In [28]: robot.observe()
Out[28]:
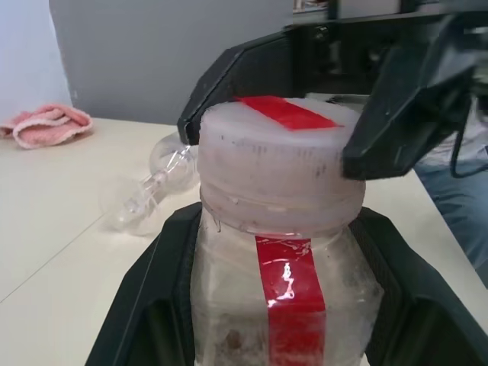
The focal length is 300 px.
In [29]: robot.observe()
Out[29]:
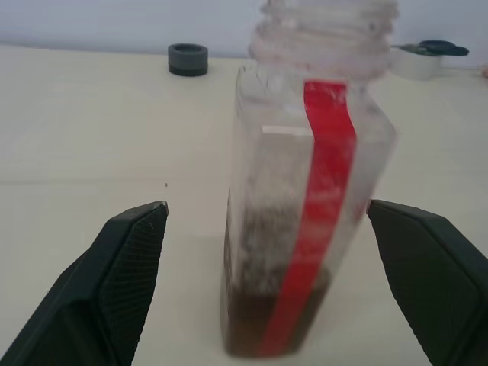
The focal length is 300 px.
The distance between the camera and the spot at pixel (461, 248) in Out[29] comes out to 66 millimeters.
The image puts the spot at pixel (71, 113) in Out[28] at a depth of 577 millimeters.
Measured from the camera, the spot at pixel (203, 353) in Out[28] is 66 millimeters away.
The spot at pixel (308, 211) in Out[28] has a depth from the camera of 62 millimeters.
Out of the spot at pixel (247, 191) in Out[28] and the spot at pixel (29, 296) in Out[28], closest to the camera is the spot at pixel (247, 191) in Out[28].
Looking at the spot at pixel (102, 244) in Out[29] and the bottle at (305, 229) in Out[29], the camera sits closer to the spot at pixel (102, 244) in Out[29].
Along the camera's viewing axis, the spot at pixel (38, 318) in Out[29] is 55 millimeters out.
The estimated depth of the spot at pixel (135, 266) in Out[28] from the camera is 65 millimeters.
